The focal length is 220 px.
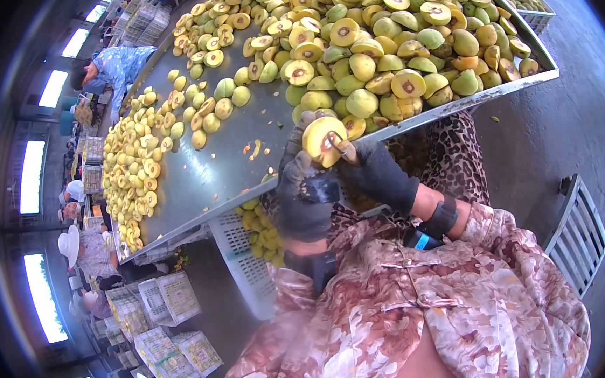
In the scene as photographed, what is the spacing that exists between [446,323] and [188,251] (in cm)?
134.7

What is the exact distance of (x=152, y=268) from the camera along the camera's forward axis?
1275mm

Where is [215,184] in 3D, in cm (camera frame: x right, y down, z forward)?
(-26.1, -1.3, 61.0)

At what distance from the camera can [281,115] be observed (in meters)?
0.516

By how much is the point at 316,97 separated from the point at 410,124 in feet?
0.642

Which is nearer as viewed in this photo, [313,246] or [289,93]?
[313,246]

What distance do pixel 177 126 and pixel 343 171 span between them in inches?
26.05

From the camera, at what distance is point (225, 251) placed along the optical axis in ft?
2.542

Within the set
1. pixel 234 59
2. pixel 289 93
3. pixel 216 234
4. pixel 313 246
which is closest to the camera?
pixel 313 246

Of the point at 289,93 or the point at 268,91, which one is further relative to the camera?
the point at 268,91

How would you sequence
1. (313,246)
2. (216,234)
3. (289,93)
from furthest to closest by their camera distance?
(216,234), (289,93), (313,246)

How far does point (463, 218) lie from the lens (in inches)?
9.07

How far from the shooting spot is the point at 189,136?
668mm

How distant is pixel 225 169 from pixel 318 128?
0.402 metres

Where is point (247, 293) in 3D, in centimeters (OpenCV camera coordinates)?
(-22.2, 40.7, 75.8)

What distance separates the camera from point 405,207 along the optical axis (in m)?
0.258

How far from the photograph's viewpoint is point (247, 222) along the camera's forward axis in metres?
0.912

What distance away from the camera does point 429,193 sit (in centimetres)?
25.4

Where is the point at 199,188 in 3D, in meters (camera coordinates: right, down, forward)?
(-0.336, -0.003, 0.642)

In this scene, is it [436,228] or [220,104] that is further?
[220,104]

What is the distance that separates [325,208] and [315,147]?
0.291ft

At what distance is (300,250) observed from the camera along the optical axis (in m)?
0.319

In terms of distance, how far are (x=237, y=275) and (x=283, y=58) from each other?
0.754 meters
